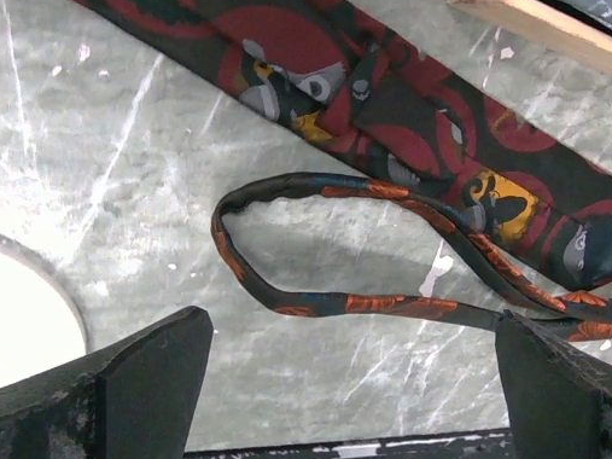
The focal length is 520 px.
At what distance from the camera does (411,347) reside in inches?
12.82

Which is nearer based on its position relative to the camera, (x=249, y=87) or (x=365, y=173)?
(x=249, y=87)

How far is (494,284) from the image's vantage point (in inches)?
12.07

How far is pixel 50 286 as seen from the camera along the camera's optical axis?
0.819 feet

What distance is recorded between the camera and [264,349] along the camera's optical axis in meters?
0.300

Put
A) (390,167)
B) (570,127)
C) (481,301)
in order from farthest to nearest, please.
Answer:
(481,301) > (570,127) > (390,167)

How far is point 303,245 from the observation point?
28.4 centimetres

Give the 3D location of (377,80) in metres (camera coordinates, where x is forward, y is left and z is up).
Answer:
(0.243, -0.034, 0.069)

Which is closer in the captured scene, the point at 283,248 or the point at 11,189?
the point at 11,189

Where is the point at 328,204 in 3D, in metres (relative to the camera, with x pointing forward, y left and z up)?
(0.279, -0.013, 0.013)

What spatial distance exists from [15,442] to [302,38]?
19.5 centimetres

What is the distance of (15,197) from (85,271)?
0.143 ft

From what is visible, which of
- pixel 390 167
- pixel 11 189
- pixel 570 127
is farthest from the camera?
pixel 570 127

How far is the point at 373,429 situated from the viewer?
1.120 feet

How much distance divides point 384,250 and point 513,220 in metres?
0.083

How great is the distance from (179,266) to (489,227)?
0.177 metres

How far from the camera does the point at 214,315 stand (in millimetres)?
284

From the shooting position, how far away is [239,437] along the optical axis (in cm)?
31.5

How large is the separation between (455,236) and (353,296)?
0.236ft

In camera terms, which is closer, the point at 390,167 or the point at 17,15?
the point at 17,15

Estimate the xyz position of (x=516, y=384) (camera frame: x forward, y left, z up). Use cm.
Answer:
(11.9, -5.1, -3.7)

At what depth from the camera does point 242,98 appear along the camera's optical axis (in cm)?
24.5
